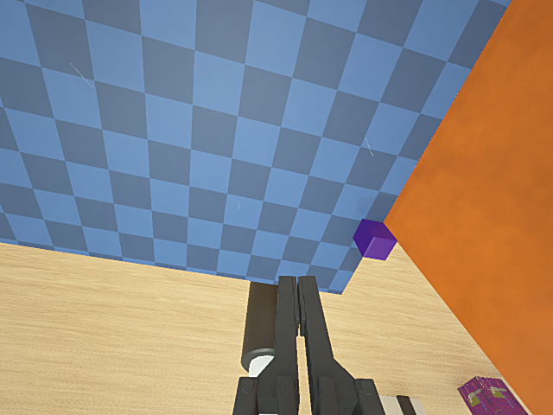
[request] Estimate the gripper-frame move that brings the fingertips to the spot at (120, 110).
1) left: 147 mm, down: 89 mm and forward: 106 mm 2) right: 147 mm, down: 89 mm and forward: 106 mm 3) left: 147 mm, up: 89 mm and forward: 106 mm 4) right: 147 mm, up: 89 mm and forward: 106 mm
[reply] 3
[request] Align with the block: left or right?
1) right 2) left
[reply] 1
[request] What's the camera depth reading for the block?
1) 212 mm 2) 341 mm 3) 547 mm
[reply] 1
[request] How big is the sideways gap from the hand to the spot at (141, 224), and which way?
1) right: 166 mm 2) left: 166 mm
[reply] 2
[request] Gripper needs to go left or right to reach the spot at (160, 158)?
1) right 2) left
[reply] 2
